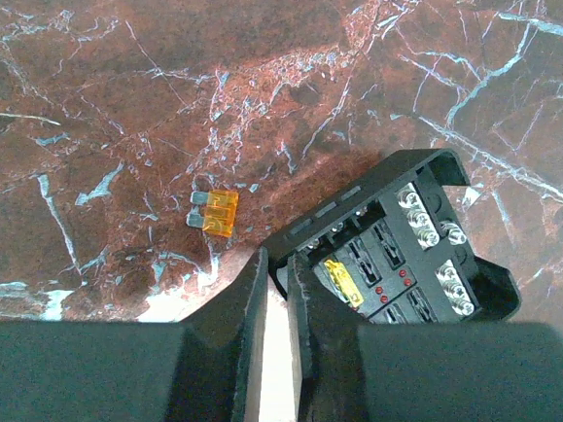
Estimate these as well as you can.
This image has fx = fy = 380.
The picture puts the spot at pixel x=442, y=211 at a depth of 166 mm.
Between the spot at pixel x=509, y=295 and the spot at pixel x=137, y=140, the one closer to the camera is the spot at pixel x=137, y=140.
The range from the camera to the spot at pixel x=18, y=243 is 134 mm.
The estimated depth of the spot at pixel x=436, y=232 from the camera is 160 mm.
The z-distance from the camera to the spot at pixel x=334, y=229 is 155 mm.
The estimated depth of the spot at pixel x=221, y=225 from the camera is 157 mm.
